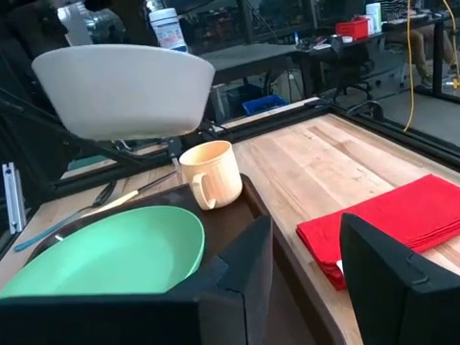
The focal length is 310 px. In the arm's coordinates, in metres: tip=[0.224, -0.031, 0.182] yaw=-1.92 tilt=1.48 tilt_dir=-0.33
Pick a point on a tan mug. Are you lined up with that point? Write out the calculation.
Tan mug: at (211, 172)
Spot straight below the gripper: below the image
Error right in the image ~ -0.138 m
Error up in the image ~ 0.335 m
Image right, in the arm's axes = (cos(yaw), sin(yaw)) = (cos(-1.92), sin(-1.92)) = (-0.342, -0.940)
Image up, in the arm's axes = (-sin(yaw), cos(yaw)) = (0.940, -0.342)
Move = error right * image right + error up * image up = -0.138 * (-0.342, -0.940) + 0.335 * (0.940, -0.342) = (0.362, 0.015) m
Target = tip + move = (0.224, -0.031) + (0.362, 0.015) = (0.586, -0.016) m
Distance to move = sqrt(0.362**2 + 0.015**2) = 0.362 m
Lined up (within 0.02 m)? 0.362 >= 0.02, so no
